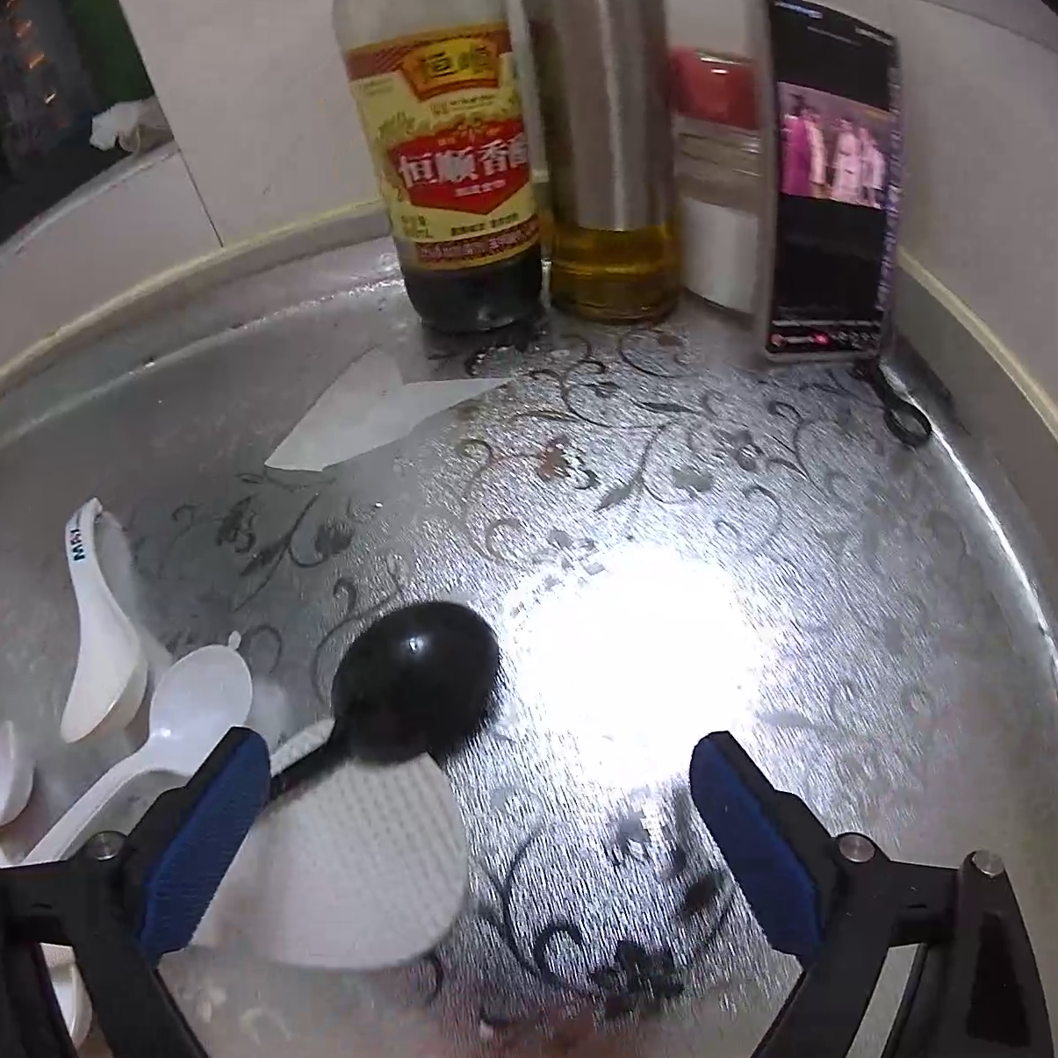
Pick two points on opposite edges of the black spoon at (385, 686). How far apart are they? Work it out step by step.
Actual size ≈ 3.8 cm
Opposite edges: (375, 618), (398, 763)
Size in the image = √((398 − 375)² + (763 − 618)²) = 147 px
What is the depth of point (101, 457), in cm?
23.8
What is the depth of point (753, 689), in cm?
13.1
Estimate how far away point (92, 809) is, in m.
0.125
